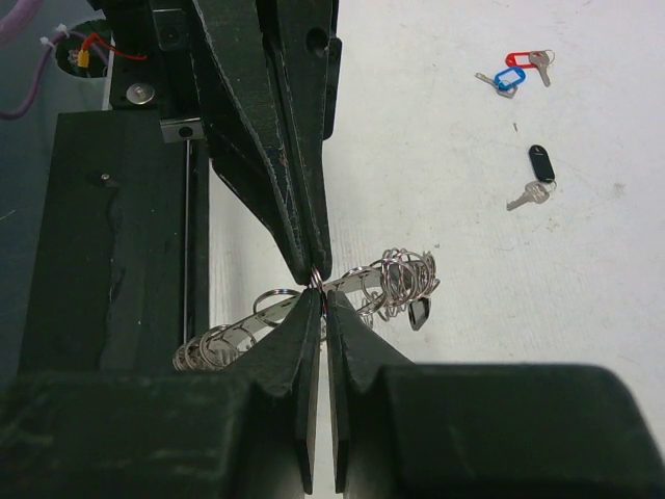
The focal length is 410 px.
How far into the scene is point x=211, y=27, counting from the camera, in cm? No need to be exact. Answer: 12 cm.
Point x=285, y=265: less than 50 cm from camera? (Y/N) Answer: Y.
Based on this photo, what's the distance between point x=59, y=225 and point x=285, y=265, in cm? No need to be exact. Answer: It comes to 22 cm.
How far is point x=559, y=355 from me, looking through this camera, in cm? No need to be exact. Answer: Roughly 37 cm.
